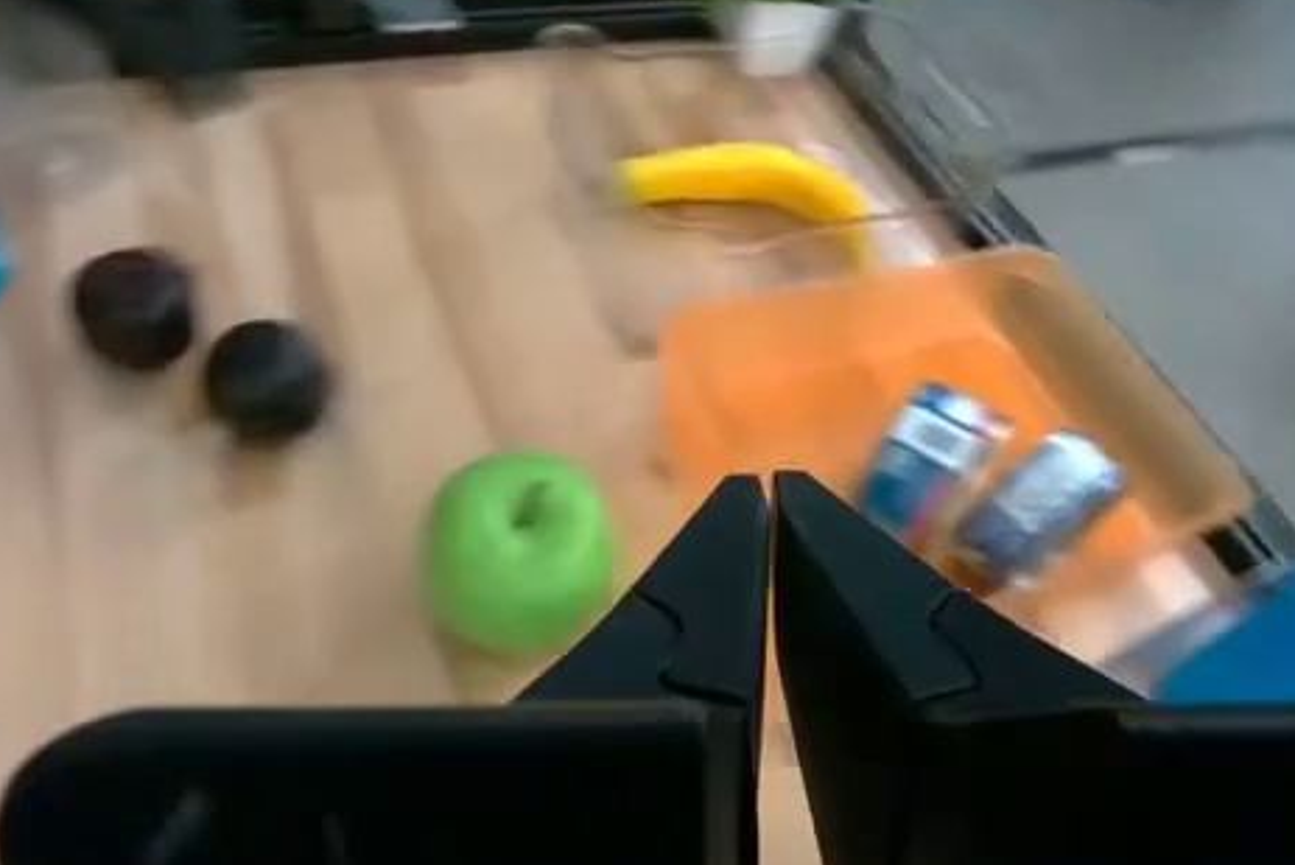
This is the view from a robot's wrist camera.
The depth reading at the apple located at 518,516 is 357 millimetres.
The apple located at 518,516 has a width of 71 millimetres.
